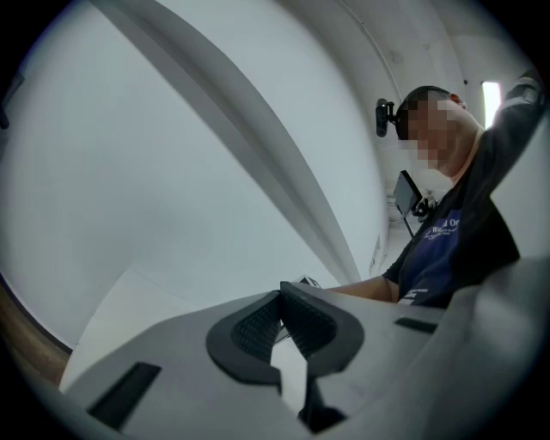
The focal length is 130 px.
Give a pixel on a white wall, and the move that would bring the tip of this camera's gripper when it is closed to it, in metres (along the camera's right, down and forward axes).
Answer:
(172, 172), offset (-0.357, -0.209, 0.236)

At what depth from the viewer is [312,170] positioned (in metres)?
0.511

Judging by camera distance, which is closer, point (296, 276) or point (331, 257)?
point (296, 276)

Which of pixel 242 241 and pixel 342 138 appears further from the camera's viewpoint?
pixel 342 138

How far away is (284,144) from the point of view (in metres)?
0.477

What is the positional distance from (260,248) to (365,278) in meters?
1.454

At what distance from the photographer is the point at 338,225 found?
0.703 metres

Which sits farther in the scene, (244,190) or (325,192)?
(325,192)

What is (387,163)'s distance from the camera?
150.6 centimetres

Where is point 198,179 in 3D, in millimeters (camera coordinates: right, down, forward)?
(-276, -141, 403)

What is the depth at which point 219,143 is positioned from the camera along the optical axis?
1.414ft

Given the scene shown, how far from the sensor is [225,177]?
0.460 meters

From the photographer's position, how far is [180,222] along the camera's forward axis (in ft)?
1.240

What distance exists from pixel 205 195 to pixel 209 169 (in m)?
0.095

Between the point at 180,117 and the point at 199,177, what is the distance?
246 mm

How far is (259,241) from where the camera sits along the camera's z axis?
0.572 metres

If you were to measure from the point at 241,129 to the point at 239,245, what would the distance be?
490 mm

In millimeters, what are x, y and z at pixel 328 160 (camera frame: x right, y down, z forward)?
(255, -296, 593)
